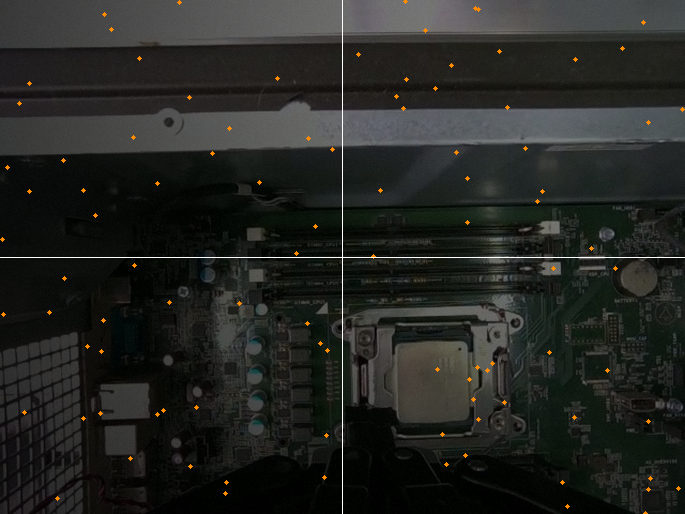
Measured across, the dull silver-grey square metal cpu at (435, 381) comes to 4.0 cm.
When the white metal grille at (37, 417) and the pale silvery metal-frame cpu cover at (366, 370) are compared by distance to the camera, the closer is the white metal grille.
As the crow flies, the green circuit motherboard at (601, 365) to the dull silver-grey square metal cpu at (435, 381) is 9.4 cm.
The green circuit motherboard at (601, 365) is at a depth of 22.9 cm.
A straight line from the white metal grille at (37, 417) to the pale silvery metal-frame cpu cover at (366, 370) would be 14.2 cm long.
